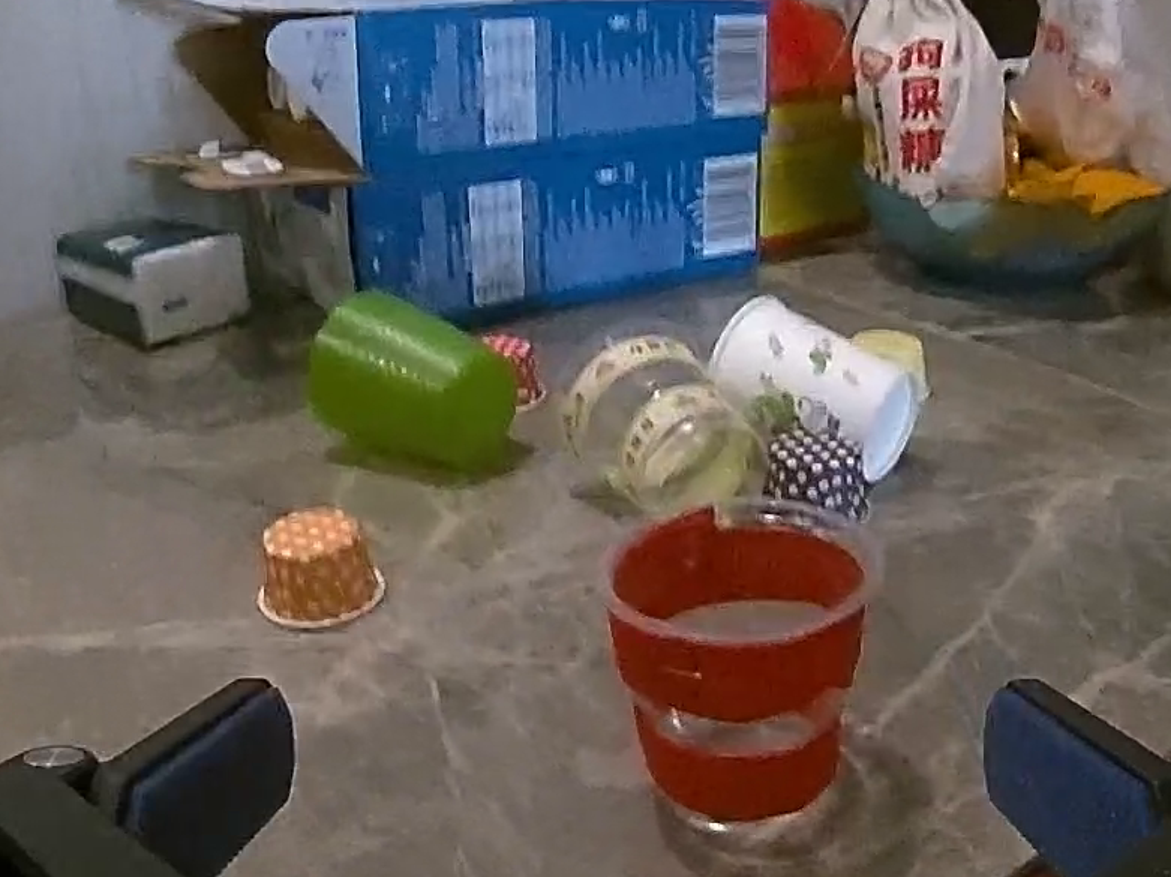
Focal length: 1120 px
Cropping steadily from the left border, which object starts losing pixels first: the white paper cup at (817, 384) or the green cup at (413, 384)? the green cup
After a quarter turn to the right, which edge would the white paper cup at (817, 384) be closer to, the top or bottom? bottom
